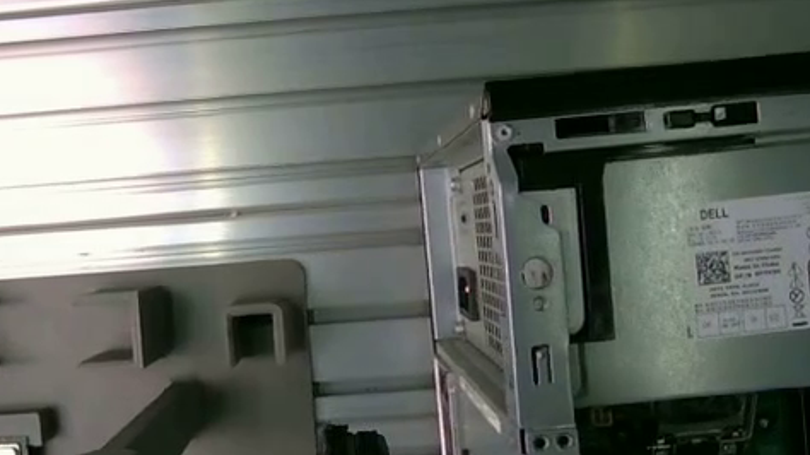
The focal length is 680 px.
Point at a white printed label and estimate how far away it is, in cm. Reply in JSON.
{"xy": [781, 264], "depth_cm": 20.9}
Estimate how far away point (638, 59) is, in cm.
36.3
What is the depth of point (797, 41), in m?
0.360
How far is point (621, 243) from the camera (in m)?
0.209
